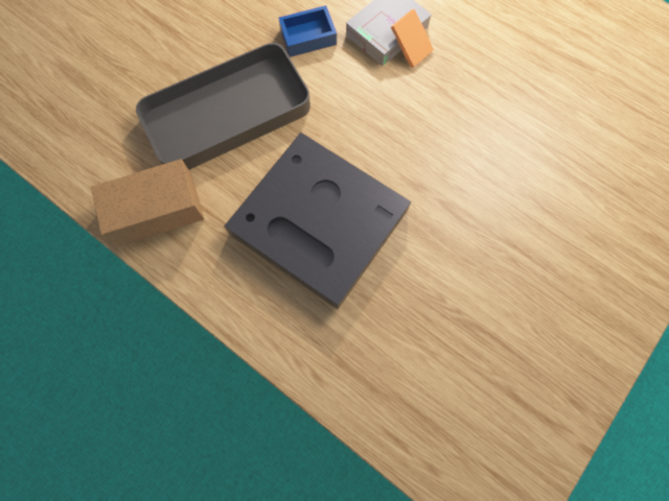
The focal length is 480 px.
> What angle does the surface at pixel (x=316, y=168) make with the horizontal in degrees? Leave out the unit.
0
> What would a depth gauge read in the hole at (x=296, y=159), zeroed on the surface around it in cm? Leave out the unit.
0.7
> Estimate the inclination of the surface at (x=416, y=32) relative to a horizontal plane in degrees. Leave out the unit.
41
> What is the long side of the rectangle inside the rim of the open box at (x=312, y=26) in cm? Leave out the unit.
7.7
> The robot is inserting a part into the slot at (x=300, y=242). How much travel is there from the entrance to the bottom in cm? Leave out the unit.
1.6
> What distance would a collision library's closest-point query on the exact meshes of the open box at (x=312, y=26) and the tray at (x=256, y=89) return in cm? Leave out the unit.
1.1
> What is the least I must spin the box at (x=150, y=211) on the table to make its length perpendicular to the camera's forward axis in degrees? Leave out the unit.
19
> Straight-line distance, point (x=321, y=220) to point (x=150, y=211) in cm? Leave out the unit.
25.7
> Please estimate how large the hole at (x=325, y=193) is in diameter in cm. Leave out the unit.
4.7
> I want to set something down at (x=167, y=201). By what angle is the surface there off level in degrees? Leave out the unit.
0
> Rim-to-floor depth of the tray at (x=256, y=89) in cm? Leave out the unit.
3.4
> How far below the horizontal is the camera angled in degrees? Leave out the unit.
73
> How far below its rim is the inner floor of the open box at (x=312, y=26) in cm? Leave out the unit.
2.3
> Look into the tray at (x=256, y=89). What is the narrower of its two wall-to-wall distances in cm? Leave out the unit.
13.3
